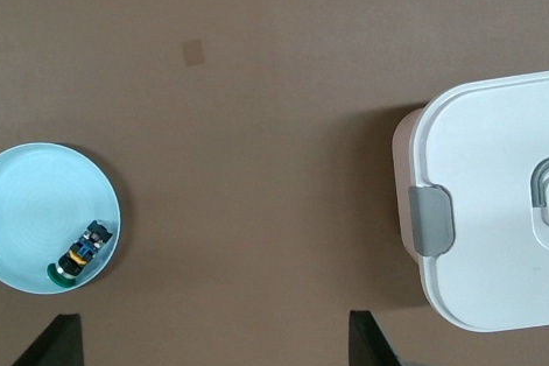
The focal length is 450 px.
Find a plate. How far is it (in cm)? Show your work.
Pixel: (35, 197)
Endpoints: (43, 143), (43, 293)
Apparent size = 293 - 143 = 150 px
True size: about 18.2 cm
Depth = focal length * true size / apparent size = 450 * 18.2 / 150 = 54.6 cm
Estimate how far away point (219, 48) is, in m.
0.55
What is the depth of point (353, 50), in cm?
55.2
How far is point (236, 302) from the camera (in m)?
0.57
